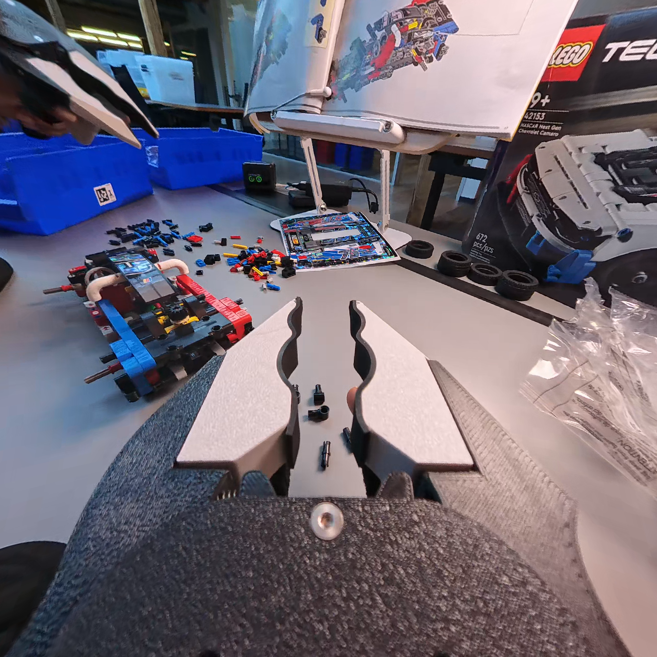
distance from camera to the spot at (463, 466)?
Answer: 6.3 centimeters.
how far is it the spot at (334, 361) to the white stand at (337, 126)
Answer: 30.7 centimeters.
How much distance separates the camera from the spot at (196, 416)?
Answer: 7.3 centimeters.
Guess how far the white stand at (337, 126) is from the lens.
Answer: 35.3 centimeters.
Please estimate how far the spot at (463, 466) lies from the spot at (639, 374).
Answer: 20.9 centimeters.
Depth check: is the spot at (334, 361) in front of the spot at (254, 306) from the camera's point of view?
Answer: Yes.
